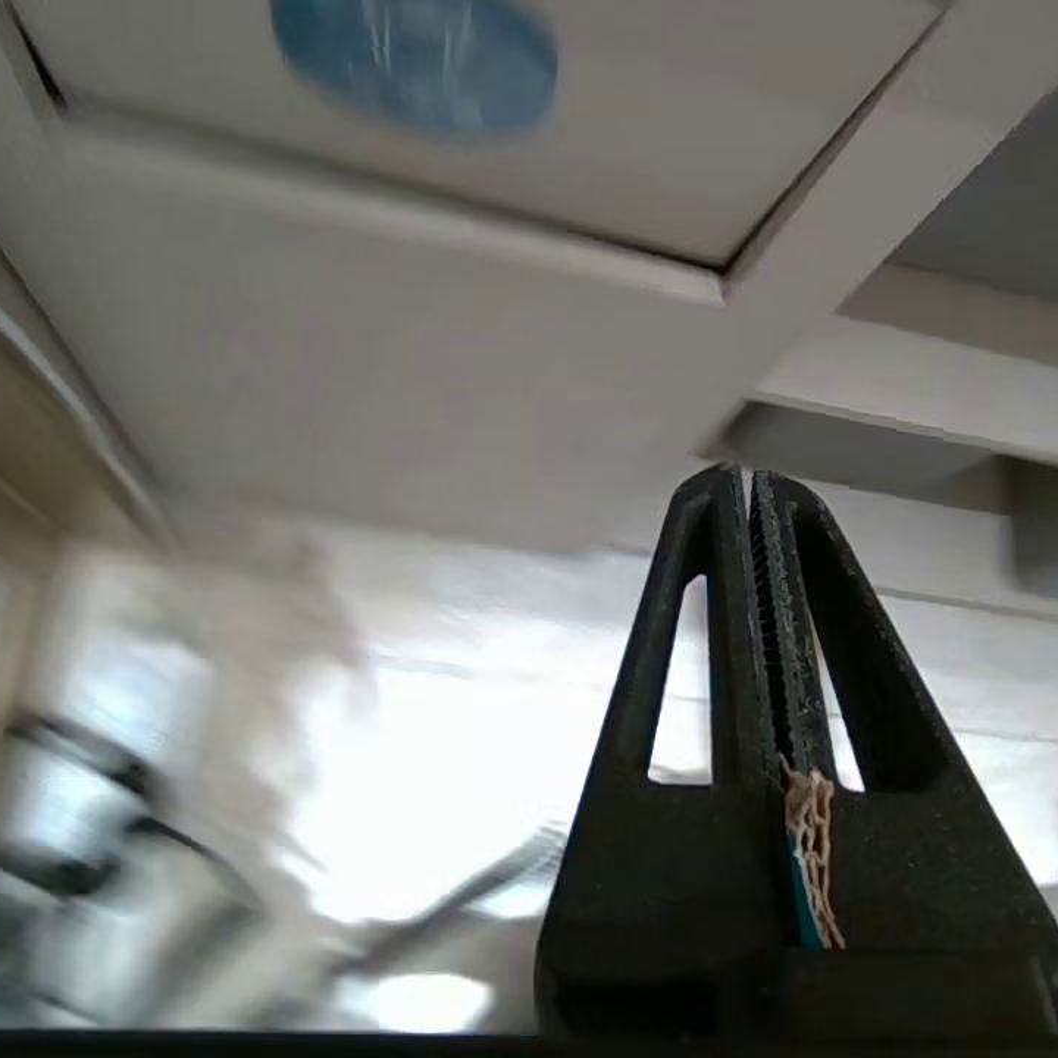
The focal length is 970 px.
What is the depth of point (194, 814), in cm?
86.2
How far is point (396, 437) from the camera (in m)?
0.715
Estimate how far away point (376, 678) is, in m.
0.934
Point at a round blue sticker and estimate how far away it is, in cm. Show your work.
Pixel: (443, 63)
Opposite edges: (294, 69), (556, 69)
Size in the image = 556 - 294 = 262 px
Actual size ≈ 9.9 cm
Depth = focal length * actual size / size in the image = 970 * 9.9 / 262 = 36.7 cm
